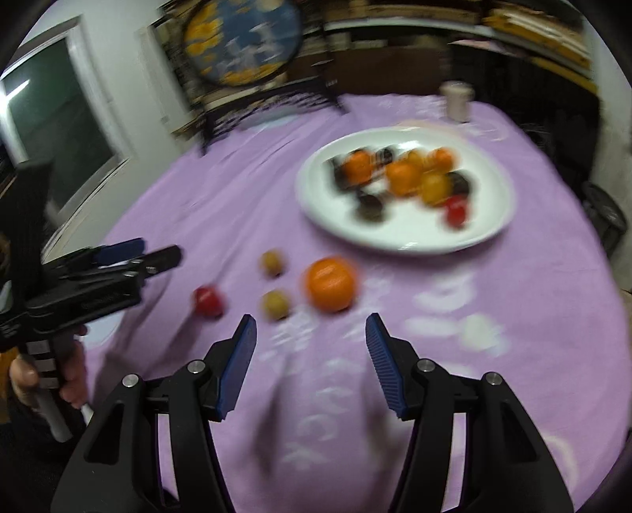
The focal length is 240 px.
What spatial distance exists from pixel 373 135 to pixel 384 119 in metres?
0.172

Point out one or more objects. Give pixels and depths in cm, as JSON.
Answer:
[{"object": "red fruit", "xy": [207, 300], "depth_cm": 20.7}, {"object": "large orange", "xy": [330, 283], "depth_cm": 18.0}, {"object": "pale cup", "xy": [457, 100], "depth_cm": 36.1}, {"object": "white plate", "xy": [486, 220], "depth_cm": 20.0}]

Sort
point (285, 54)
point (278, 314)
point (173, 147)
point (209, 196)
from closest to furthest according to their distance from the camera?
point (278, 314) < point (209, 196) < point (285, 54) < point (173, 147)

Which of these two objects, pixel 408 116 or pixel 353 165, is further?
pixel 408 116

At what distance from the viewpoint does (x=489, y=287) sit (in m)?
0.171

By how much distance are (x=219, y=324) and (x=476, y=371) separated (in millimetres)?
222

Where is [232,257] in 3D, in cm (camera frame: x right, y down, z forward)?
(-9.0, -0.1, 26.1)

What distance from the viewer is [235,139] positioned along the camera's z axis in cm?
53.5

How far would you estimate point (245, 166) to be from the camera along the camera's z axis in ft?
1.320

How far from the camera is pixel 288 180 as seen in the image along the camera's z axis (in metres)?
0.340

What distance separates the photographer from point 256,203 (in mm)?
318

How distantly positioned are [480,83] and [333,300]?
340.2 centimetres

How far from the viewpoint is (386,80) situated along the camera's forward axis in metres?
0.917

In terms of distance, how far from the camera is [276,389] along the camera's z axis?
0.537ft

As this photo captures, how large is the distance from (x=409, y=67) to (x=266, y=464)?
1356mm

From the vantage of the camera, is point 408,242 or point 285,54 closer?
point 408,242

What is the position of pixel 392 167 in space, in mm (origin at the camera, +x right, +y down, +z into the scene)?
(88, -100, 244)

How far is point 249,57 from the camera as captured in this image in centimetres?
42.5
